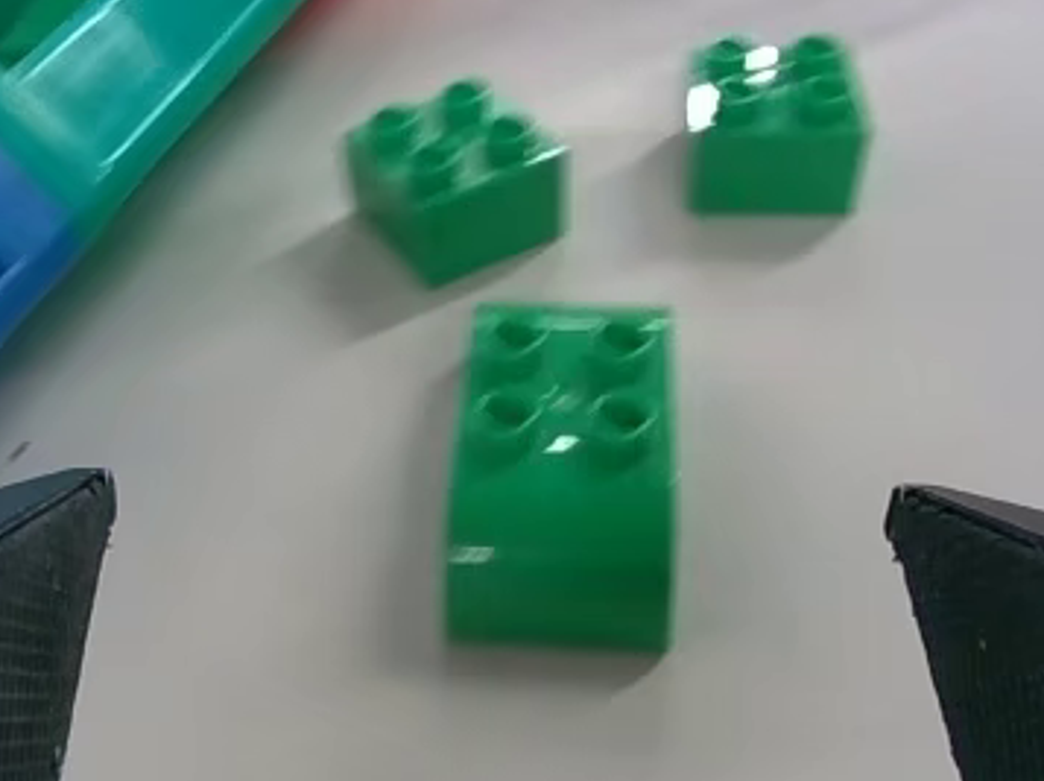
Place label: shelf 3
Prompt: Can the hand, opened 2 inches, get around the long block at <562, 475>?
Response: yes

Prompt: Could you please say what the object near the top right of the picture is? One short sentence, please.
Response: It is a toy building block with four studs on top.

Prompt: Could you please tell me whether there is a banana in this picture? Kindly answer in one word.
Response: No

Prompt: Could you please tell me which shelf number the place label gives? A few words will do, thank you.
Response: Shelf 3

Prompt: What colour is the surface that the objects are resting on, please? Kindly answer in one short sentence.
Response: The surface is light grey.

